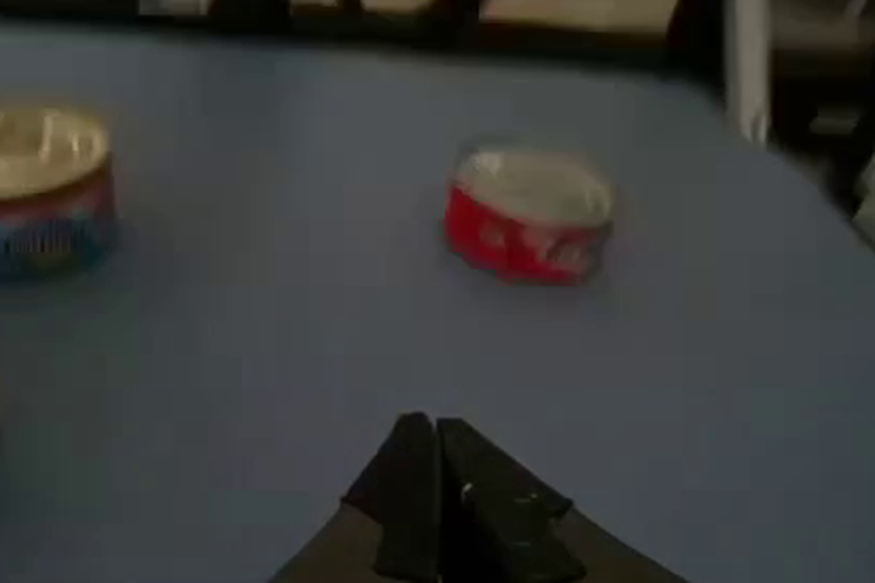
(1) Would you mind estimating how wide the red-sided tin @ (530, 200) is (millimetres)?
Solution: Measured across, the red-sided tin @ (530, 200) comes to 73mm.
